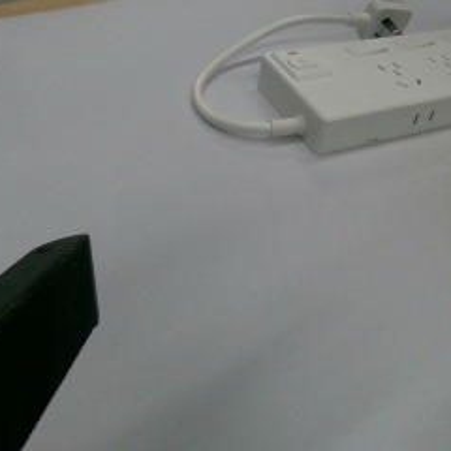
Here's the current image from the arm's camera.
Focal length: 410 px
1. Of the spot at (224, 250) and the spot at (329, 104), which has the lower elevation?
The spot at (224, 250) is lower.
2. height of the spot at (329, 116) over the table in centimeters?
It's 2.4 centimetres up.
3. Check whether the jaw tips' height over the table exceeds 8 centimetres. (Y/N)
N.
